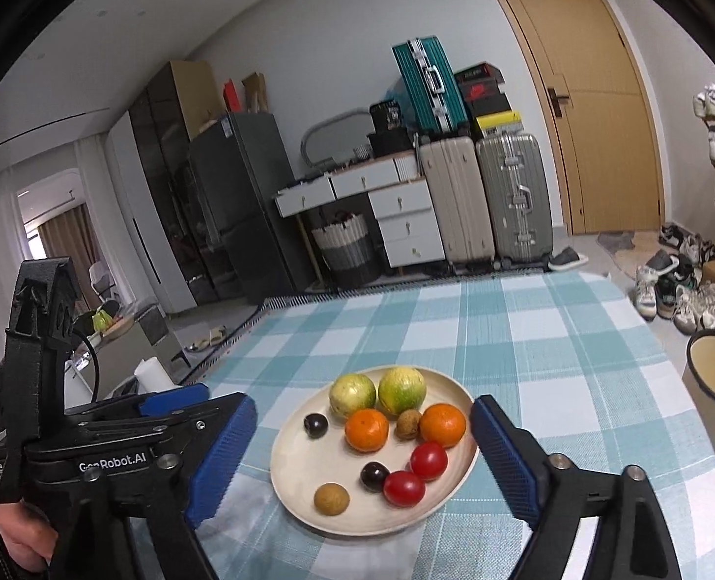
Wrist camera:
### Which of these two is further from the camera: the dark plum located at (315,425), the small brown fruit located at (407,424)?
That's the dark plum.

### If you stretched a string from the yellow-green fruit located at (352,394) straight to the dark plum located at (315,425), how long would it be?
approx 2.1 inches

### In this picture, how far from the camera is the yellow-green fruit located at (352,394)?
It's 11.5 inches away.

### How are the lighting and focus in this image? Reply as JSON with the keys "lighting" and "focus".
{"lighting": "soft, even indoor light", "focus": "mostly clear"}

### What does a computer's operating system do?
It manages the computer's hardware and lets other programs run on it.

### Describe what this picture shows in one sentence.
A black gripper with blue pads reaches over a checked tablecloth where a round plate holds assorted fruit, with furniture, suitcases and shoes in the room behind.

